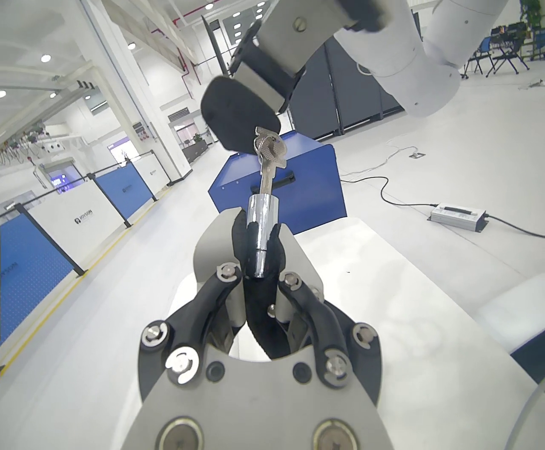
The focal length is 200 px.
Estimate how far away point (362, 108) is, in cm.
359.1
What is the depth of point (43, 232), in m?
2.474
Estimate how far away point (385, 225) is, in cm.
144.6
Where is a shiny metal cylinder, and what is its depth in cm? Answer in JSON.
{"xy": [262, 205], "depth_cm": 12.4}
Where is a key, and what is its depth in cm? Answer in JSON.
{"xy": [271, 150], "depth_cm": 14.6}
